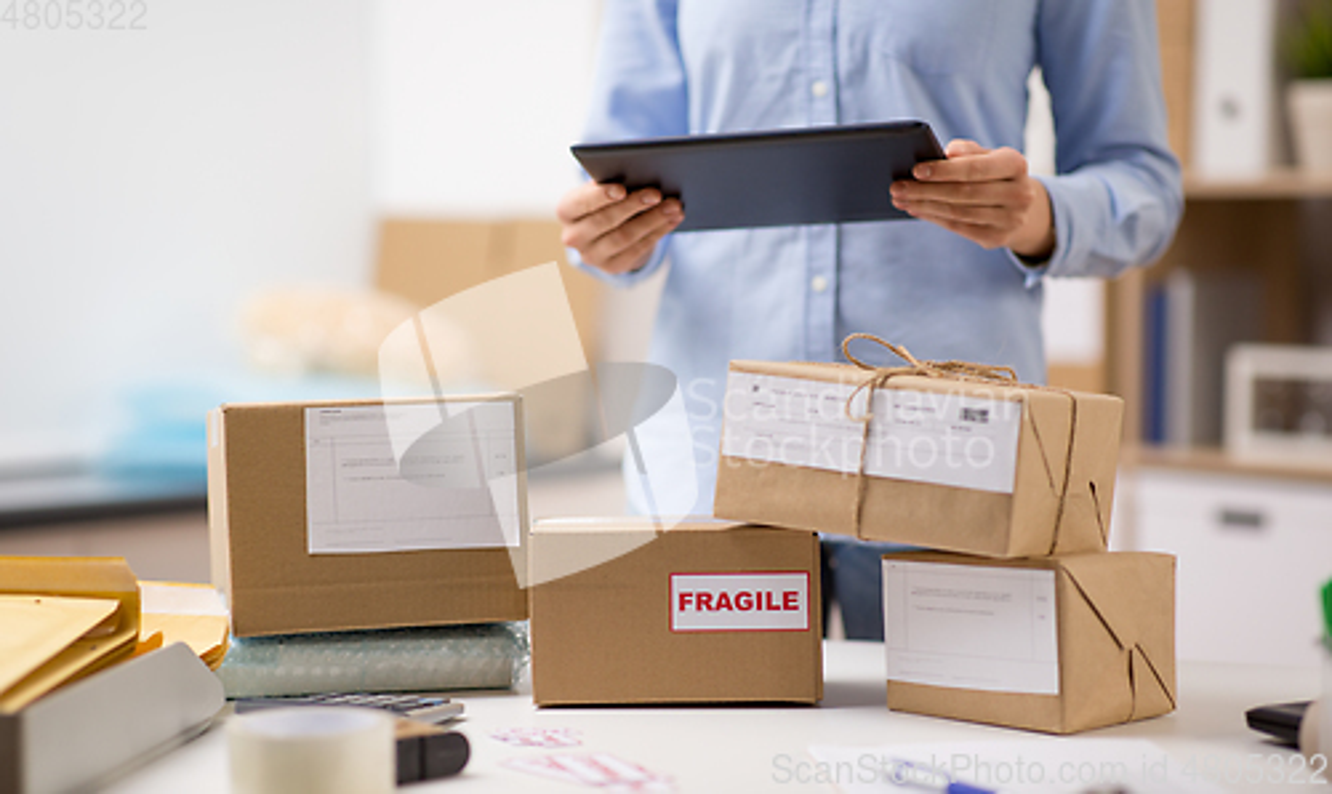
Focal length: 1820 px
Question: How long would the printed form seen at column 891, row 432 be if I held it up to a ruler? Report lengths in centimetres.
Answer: 18.2

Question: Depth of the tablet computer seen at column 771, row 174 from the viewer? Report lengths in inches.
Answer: 48.7

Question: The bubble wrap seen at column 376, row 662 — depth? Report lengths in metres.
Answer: 1.197

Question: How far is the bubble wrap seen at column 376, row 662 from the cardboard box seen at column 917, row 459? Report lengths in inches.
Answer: 14.9

